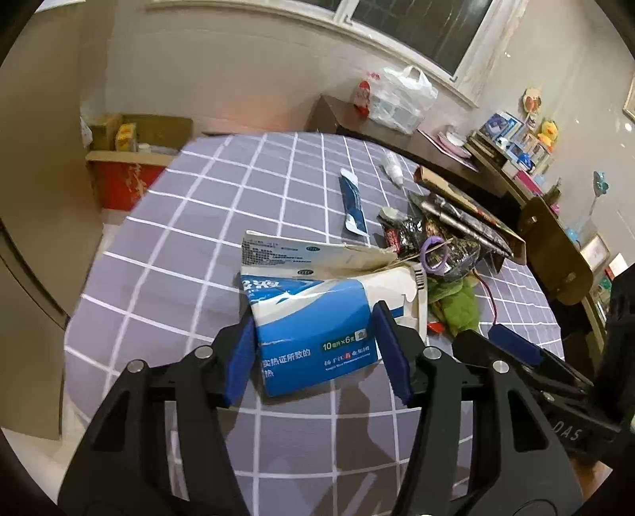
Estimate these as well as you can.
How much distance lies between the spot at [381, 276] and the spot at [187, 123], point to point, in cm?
about 111.7 cm
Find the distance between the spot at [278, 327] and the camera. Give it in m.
about 0.104 m
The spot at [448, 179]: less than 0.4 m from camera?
no
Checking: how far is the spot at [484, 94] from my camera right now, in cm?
about 91.9 cm
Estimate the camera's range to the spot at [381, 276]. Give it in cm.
about 13.6 cm
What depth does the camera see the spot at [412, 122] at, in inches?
about 32.9 in
